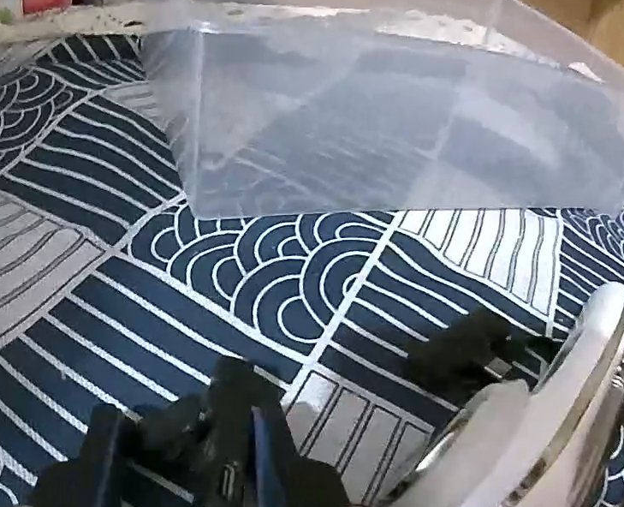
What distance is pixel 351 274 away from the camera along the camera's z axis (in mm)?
179

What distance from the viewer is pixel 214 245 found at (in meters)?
0.17

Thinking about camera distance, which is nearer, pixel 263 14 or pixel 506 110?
pixel 506 110

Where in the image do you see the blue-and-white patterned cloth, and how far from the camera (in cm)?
(36, 283), 14.2 cm

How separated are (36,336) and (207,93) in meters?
0.09

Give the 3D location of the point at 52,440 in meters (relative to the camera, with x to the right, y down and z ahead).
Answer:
(-0.059, 0.044, 0.106)

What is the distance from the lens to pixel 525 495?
0.293ft

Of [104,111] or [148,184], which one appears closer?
[148,184]

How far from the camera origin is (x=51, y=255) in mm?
152

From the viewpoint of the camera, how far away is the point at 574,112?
0.683ft

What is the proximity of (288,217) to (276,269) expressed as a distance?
0.03 metres

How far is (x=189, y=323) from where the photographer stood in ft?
0.48

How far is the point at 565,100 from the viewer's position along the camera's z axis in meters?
0.20

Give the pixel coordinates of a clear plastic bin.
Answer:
[378, 95]

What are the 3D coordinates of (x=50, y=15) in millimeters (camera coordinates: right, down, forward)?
(-144, -143, 257)

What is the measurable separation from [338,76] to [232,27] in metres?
0.04

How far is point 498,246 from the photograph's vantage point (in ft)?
0.70

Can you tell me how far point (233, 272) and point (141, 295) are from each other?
0.101ft
